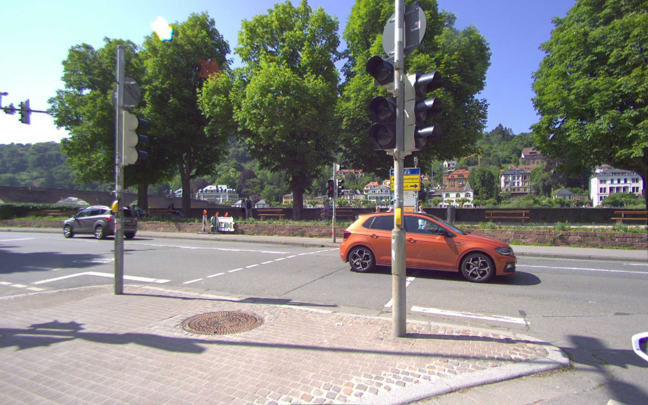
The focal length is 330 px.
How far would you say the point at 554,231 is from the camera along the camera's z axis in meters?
14.4

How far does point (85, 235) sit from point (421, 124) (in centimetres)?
2013

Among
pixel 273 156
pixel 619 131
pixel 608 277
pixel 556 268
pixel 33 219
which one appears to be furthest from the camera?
pixel 33 219

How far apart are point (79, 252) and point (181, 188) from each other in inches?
770

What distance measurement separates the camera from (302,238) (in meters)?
16.4

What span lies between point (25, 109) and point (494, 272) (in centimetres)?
1729

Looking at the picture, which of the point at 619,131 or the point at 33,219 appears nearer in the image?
the point at 619,131

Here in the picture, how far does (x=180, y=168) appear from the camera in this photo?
2968cm

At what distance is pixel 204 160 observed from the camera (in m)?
30.4

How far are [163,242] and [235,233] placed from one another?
5498mm

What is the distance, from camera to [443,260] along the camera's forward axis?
724cm

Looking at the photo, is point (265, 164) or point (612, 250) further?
point (265, 164)

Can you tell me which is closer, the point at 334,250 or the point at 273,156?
the point at 334,250

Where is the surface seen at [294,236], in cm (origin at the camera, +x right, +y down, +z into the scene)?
(-171, 160, 1748)

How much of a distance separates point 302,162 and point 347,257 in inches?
664

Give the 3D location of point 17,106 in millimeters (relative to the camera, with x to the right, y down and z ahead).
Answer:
(-11792, -3617, 12695)

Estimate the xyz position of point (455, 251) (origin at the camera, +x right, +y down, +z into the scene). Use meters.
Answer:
(2.85, 0.99, 7.35)

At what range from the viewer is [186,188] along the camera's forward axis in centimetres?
2980

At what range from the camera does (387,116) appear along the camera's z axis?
370 cm

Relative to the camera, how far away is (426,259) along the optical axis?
7.41 metres

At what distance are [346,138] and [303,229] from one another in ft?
19.4

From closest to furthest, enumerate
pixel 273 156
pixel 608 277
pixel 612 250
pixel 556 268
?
1. pixel 608 277
2. pixel 556 268
3. pixel 612 250
4. pixel 273 156

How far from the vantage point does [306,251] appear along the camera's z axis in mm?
11646
